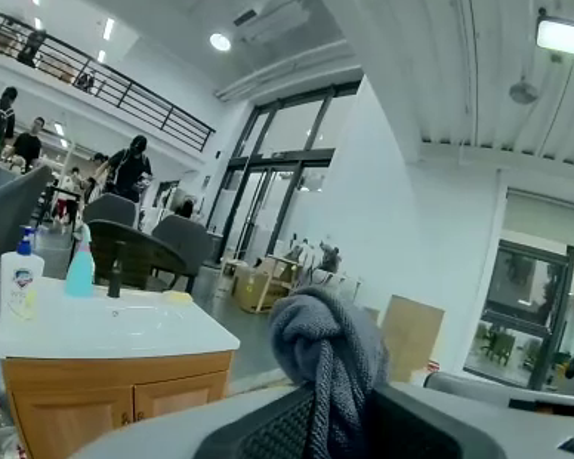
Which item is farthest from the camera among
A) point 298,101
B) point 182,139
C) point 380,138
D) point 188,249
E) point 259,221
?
point 182,139

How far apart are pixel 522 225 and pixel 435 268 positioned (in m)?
1.189

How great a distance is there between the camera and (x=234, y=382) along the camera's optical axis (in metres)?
1.117

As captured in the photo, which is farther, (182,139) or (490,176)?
(182,139)

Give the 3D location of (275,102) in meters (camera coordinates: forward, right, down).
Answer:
(5.549, -0.378, -3.176)

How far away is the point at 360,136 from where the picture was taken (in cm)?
323.6

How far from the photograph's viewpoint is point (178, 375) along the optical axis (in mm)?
503

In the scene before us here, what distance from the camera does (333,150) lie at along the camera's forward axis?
380.1 centimetres

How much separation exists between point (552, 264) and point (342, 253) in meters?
2.557

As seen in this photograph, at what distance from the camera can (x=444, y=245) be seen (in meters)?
2.019

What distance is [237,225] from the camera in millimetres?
4862

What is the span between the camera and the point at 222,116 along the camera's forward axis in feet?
20.286

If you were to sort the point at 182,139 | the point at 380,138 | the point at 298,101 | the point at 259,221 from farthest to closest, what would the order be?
the point at 182,139, the point at 298,101, the point at 259,221, the point at 380,138

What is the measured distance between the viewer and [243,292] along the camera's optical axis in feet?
8.754

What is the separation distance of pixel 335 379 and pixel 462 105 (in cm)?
257.0

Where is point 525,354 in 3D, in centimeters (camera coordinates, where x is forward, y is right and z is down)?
(124.6, 246.3, 124.2)

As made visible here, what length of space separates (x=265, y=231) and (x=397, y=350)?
10.131ft

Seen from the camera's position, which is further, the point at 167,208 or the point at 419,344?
the point at 167,208

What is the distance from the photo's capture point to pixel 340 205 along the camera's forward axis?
10.075 feet

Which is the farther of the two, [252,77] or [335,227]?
[252,77]

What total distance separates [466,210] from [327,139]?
2788 millimetres

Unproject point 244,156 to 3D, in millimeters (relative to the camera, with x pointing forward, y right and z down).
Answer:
(5504, -1028, -1748)

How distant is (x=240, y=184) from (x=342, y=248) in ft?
10.229
